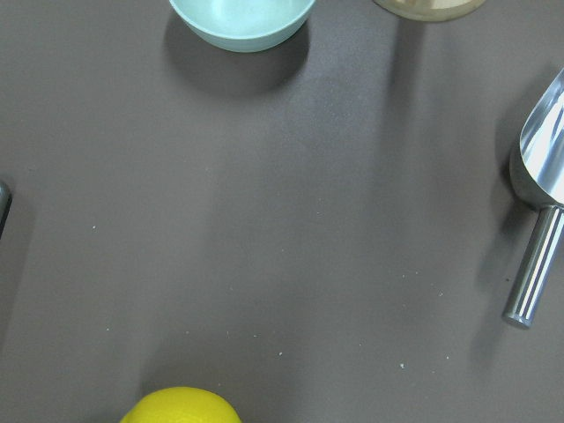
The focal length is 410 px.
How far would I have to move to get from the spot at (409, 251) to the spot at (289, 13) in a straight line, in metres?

0.237 m

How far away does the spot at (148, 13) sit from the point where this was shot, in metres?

0.388 m

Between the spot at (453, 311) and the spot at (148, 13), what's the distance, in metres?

0.384 m

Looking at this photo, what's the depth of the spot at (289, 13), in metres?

0.370 m

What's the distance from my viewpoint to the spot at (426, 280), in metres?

0.337 m

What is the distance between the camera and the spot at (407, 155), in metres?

0.358 m

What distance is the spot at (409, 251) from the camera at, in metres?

0.342 m

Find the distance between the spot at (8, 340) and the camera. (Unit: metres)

0.332 m

